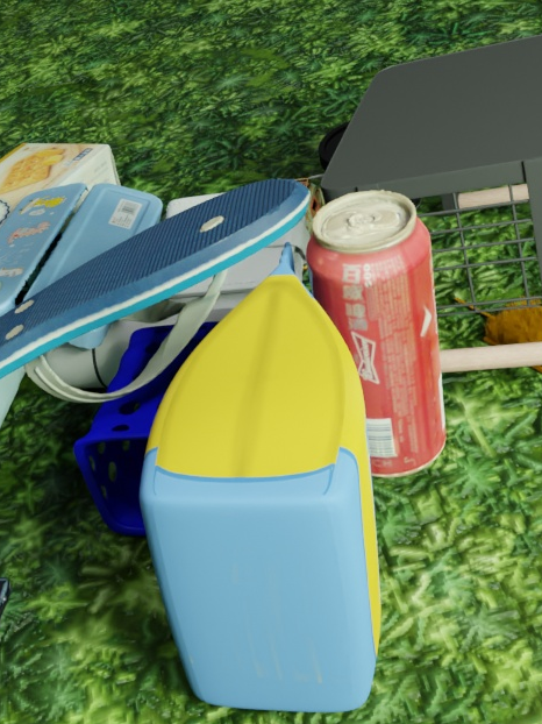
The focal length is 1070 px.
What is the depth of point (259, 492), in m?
0.52
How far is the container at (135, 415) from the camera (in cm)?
67.1
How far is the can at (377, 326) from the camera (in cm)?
61.4
